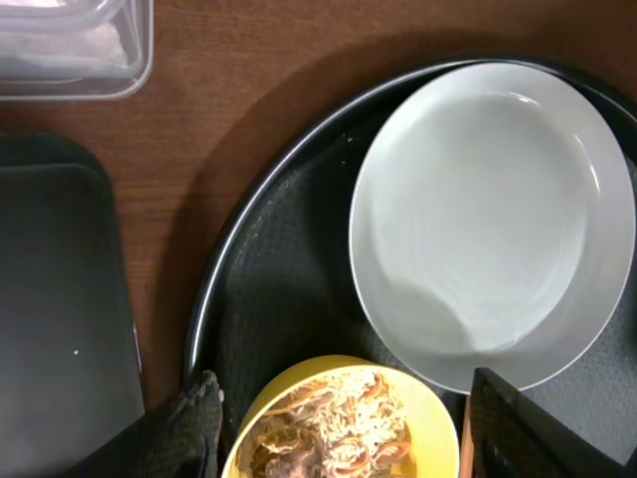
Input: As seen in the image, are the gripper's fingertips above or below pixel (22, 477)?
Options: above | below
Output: above
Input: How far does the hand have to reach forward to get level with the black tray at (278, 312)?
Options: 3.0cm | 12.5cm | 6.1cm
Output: 12.5cm
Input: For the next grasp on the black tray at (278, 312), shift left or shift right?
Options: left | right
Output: left
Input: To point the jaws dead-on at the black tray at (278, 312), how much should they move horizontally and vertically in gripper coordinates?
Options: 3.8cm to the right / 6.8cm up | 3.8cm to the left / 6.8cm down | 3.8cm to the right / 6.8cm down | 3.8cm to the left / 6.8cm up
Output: 3.8cm to the left / 6.8cm down
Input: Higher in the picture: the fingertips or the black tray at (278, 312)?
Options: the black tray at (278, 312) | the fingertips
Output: the black tray at (278, 312)
